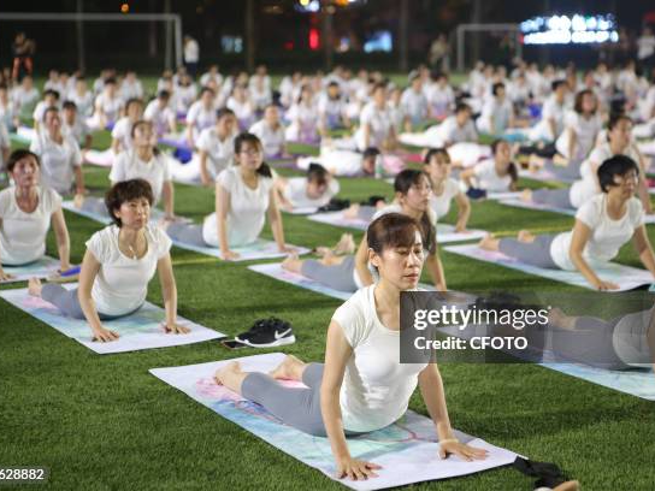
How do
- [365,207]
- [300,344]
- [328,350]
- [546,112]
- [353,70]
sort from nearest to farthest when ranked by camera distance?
[328,350]
[300,344]
[365,207]
[546,112]
[353,70]

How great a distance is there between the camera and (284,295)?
7025 mm

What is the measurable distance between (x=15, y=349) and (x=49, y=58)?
30.5 m

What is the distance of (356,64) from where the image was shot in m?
41.3

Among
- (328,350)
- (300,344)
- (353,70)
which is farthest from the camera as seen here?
(353,70)

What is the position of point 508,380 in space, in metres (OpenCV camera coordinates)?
(0.85, 0.64, 5.19)

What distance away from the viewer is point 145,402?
486 cm

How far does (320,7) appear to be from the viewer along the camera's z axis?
115ft

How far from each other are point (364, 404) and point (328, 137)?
1216 centimetres

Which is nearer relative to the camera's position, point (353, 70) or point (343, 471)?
point (343, 471)

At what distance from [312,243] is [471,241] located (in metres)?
1.28

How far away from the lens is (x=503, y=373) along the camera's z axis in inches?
209

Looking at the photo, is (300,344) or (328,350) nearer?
(328,350)

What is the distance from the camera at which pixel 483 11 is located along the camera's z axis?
42624mm

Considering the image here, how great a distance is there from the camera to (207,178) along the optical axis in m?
11.9

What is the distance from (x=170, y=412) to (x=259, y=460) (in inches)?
27.9

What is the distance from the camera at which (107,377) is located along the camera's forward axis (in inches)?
206

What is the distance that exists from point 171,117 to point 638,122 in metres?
8.49

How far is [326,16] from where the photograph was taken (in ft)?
110

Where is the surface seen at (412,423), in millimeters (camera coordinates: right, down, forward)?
(353, 739, 4580)

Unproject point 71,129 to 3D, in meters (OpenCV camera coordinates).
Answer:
(-3.24, -1.47, 13.96)

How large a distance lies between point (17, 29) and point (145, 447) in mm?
32911

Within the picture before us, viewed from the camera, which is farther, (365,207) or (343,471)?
(365,207)
